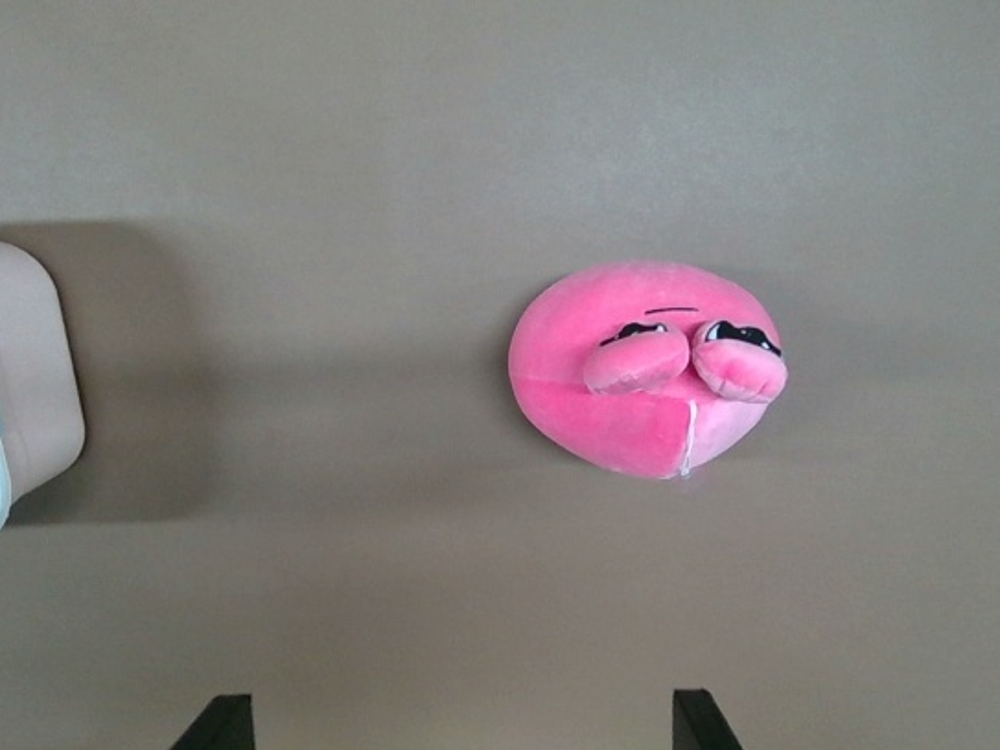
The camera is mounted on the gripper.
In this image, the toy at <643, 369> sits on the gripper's right.
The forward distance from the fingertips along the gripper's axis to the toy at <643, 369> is 23.3 cm.
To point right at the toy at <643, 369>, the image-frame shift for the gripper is up.
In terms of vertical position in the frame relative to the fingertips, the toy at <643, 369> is further up.
